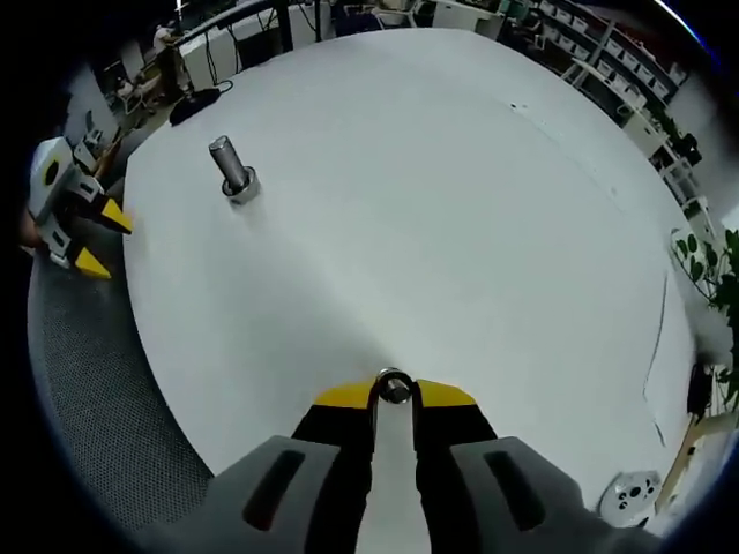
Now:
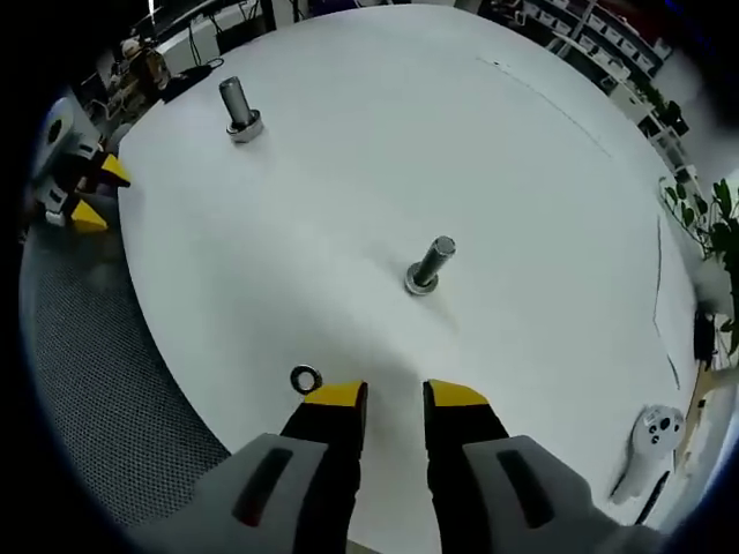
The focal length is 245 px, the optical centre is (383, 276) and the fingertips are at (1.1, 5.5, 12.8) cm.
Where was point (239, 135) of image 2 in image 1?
[234, 197]
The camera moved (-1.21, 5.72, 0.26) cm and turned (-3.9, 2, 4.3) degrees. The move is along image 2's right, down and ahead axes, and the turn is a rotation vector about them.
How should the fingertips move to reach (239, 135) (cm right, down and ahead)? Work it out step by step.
In image 1: (234, 197)
Lens distortion: too large to triangulate
Depth by eye ≈ 17.1 cm
Right of the camera ≈ -13.4 cm
Down from the camera ≈ -13.2 cm
Offset = (right, down, depth) - fingertips = (-13.4, -13.2, 17.1) - (1.1, 5.5, 12.8) = (-14.5, -18.7, 4.3) cm
Between the fingers? no
